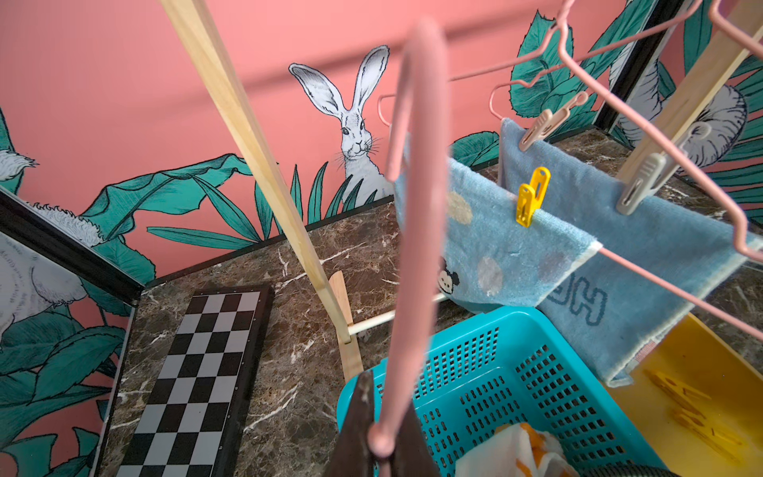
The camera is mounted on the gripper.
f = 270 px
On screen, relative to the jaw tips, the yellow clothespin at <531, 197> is higher.
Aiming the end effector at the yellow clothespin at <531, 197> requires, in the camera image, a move up.
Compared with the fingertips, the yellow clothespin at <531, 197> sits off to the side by 12.5 centimetres right.
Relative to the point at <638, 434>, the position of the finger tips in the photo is higher.
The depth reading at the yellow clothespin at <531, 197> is 21.4 centimetres.
